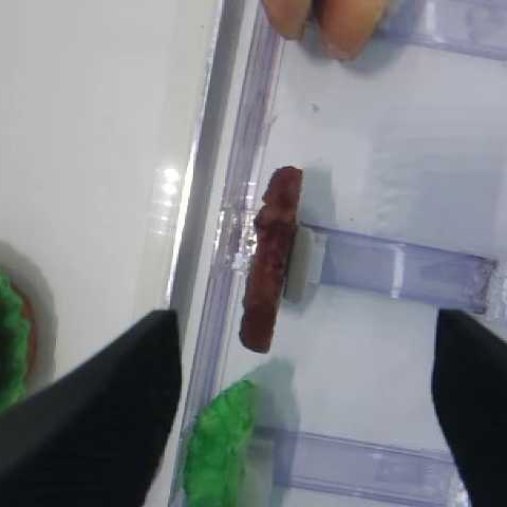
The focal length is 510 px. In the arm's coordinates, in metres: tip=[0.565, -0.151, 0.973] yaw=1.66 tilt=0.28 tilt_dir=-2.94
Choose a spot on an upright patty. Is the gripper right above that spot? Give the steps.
Upright patty: pixel (268, 275)
Spot straight below the gripper: (314, 258)
Error right in the image ≈ -0.018 m
Error up in the image ≈ 0.001 m
Image right, in the arm's axes = (cos(yaw), sin(yaw)) = (cos(1.66), sin(1.66)) = (-0.089, 0.996)
Image up, in the arm's axes = (-sin(yaw), cos(yaw)) = (-0.996, -0.089)
Move = error right × image right + error up × image up = -0.018 × (-0.089, 0.996) + 0.001 × (-0.996, -0.089) = (0.001, -0.018) m
New position = tip + move = (0.565, -0.151) + (0.001, -0.018) = (0.566, -0.169) m
Distance to move = √(0.001² + (-0.018)²) = 0.018 m
Lined up (within 0.02 m)? 0.018 < 0.02, so yes
